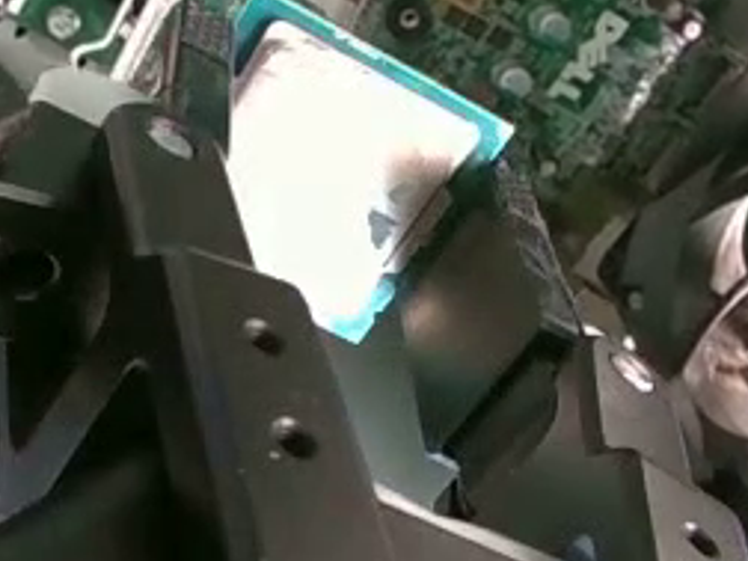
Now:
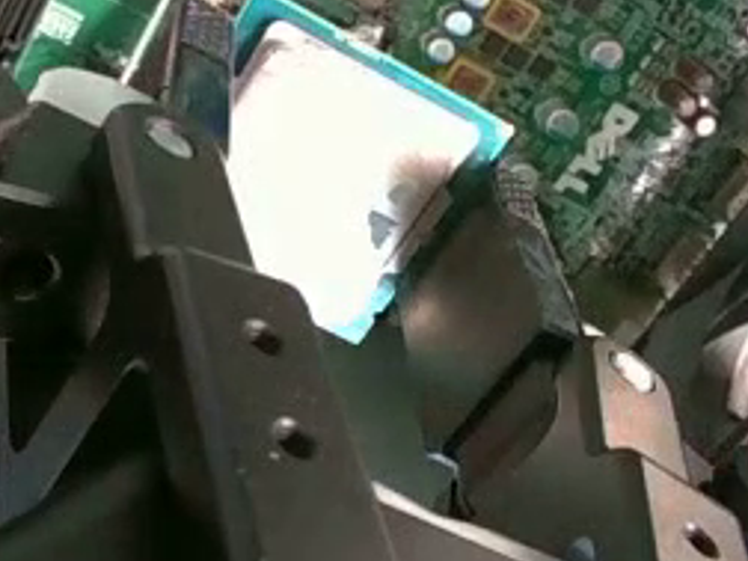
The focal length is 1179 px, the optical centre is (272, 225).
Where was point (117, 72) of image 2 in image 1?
out of view
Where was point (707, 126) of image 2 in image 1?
[694, 30]
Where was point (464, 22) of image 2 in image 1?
out of view
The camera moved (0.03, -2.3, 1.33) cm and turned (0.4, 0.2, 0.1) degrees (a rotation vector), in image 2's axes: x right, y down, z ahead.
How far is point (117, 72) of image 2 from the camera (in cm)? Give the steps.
Match in image 1: out of view, so can't triangulate
Depth ≈ 27.7 cm
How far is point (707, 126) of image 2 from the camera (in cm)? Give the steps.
Match in image 1: (694, 30)
Lens distortion: small
Corrected for the turn = (694, 30) rotated by (-0.4, -0.2, -0.1) degrees = (689, 38)
Shift in y = 38 - 126 = -88 px
Pixels from centre = 38 - 225 = -187 px
Depth = (focal length * move down - pixels from centre * move ahead) / shift = (1179 * (-2.3) - (-187) * 1.33) / (-88) = (-2711.7 - (-248.71)) / (-88) = -2462.99 / (-88) = 28.0 cm
